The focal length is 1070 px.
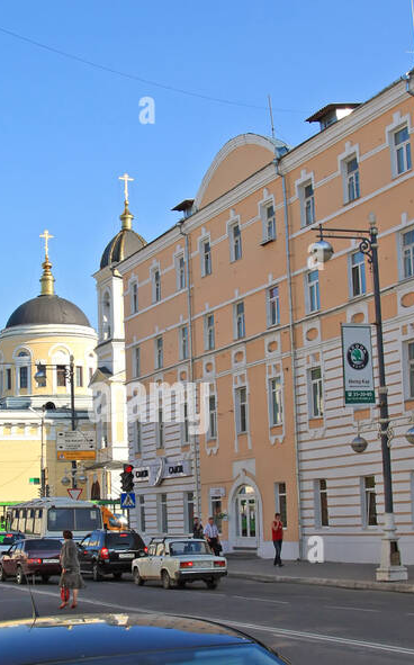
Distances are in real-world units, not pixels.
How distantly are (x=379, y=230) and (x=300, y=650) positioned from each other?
23706 millimetres

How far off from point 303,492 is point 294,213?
10533 millimetres

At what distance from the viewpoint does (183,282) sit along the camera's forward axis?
51754 mm

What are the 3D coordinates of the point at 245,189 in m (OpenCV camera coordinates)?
(1.55, -5.75, 45.06)

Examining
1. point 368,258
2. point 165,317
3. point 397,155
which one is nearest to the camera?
point 368,258

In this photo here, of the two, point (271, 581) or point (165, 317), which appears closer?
point (271, 581)

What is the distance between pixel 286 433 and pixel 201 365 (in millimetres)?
8895

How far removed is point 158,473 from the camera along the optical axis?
5259cm

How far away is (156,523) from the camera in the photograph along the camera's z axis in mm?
53375

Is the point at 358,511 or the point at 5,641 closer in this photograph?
the point at 5,641

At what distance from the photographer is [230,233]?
47.1 meters

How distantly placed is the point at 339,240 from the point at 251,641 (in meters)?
34.3

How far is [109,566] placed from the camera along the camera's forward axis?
35300mm

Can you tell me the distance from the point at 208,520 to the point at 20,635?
43.8 m

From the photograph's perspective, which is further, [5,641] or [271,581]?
[271,581]

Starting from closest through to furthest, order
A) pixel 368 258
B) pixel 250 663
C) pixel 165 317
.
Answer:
pixel 250 663
pixel 368 258
pixel 165 317

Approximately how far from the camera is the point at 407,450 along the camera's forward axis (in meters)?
33.2

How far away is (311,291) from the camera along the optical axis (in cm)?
4046

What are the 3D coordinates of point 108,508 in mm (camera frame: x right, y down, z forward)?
(-4356, 7777, 46967)

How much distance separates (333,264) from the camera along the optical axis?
3854 centimetres

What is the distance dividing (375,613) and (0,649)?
626 inches

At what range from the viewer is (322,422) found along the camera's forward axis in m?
39.1

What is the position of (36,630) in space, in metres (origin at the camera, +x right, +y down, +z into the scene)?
(-0.72, 1.26, 4.43)
